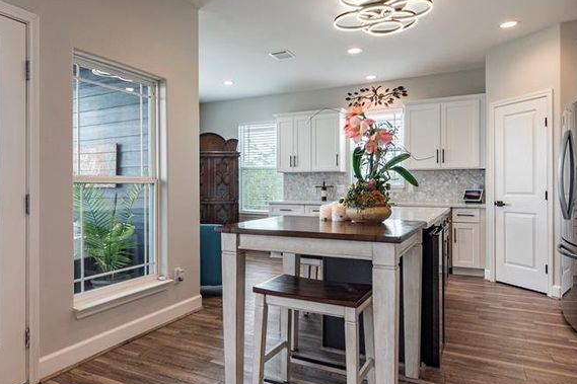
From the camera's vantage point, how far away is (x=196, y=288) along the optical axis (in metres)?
3.75

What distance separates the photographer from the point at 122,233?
10.0ft

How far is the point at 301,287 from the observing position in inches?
83.4

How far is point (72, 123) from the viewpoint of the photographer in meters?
2.53

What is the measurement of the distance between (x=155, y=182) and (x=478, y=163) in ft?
14.3

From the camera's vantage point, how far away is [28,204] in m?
2.21

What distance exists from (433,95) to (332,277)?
461 cm

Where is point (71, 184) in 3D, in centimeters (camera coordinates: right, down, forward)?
(-136, -5, 250)

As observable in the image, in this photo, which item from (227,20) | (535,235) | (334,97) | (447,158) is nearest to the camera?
(227,20)

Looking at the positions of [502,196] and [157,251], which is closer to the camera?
[157,251]

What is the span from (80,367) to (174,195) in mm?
1491

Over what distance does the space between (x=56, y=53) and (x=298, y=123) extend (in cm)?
492

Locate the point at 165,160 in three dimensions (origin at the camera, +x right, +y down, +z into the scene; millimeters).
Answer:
(-1004, -256, 3367)

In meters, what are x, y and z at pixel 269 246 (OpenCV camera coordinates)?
(-0.10, 0.27, 2.11)

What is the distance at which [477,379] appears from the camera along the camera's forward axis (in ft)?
8.71

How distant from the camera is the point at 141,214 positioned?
3.27m

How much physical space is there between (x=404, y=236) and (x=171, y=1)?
2763 mm

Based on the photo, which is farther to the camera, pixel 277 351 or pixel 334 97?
pixel 334 97

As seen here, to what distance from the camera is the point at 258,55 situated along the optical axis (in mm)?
5311

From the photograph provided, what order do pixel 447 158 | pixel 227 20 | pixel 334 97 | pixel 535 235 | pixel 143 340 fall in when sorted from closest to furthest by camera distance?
1. pixel 143 340
2. pixel 227 20
3. pixel 535 235
4. pixel 447 158
5. pixel 334 97

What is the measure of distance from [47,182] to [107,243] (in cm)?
74

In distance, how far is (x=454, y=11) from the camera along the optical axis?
13.9ft

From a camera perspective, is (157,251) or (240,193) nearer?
(157,251)
